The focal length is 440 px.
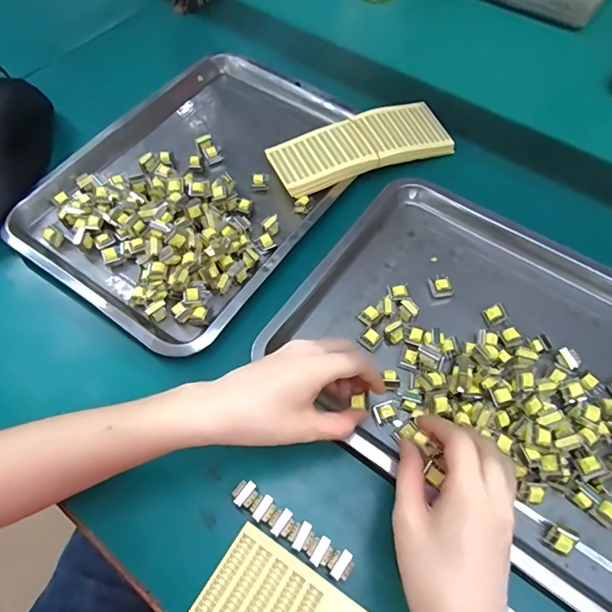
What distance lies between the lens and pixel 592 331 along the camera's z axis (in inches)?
16.64

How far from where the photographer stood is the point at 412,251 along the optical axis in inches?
18.59

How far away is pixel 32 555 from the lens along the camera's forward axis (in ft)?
1.806

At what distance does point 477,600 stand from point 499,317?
25.0 centimetres

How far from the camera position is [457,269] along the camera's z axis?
461 millimetres

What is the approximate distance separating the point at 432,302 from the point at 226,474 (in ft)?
0.841

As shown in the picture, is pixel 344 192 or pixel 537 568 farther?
pixel 344 192

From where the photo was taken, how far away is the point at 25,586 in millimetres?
536

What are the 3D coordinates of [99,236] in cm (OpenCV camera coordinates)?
(-21.8, -7.4, 46.1)

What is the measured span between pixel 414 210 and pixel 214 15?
0.499 m

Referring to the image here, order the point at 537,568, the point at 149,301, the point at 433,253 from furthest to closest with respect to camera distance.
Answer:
the point at 433,253, the point at 149,301, the point at 537,568

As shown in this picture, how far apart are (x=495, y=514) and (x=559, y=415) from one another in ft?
0.440

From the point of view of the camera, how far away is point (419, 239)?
0.478m

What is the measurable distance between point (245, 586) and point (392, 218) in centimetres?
37.3

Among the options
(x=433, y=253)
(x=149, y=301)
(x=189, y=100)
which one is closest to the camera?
(x=149, y=301)

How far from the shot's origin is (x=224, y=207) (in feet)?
1.575

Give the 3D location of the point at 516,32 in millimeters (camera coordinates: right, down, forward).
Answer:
(357, -464, 739)

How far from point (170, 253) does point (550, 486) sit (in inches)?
15.42

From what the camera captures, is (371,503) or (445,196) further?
(445,196)

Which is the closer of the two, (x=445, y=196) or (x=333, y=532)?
(x=333, y=532)

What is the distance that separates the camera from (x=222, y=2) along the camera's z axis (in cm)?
71.8

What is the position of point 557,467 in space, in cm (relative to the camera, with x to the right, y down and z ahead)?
(19.4, 12.5, 33.7)

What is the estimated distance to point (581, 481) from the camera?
1.116 ft
